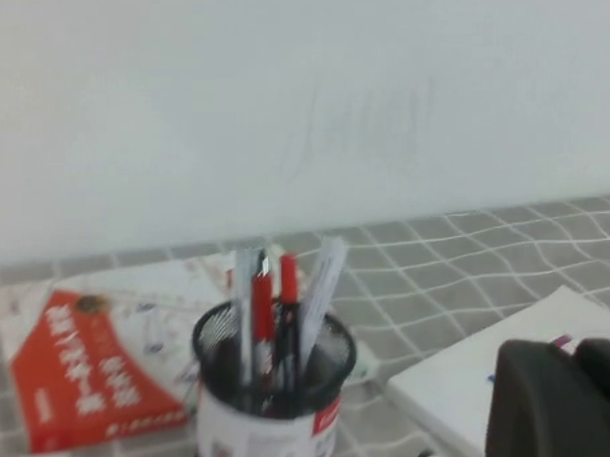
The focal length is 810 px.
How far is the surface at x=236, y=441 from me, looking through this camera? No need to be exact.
439 millimetres

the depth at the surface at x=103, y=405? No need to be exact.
515 millimetres

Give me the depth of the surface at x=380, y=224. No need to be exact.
808 millimetres

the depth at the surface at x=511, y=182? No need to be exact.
843 millimetres

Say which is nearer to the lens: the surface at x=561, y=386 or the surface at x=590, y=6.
The surface at x=561, y=386

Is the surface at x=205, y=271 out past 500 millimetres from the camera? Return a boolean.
True

